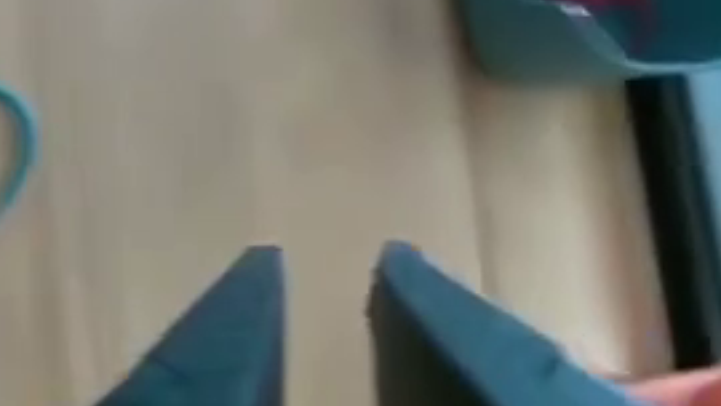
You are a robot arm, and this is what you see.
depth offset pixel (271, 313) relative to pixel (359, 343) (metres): -0.197
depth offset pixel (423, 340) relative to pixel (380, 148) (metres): -0.214
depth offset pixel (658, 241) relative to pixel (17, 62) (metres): 0.148
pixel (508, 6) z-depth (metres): 0.293
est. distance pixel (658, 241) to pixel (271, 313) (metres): 0.317
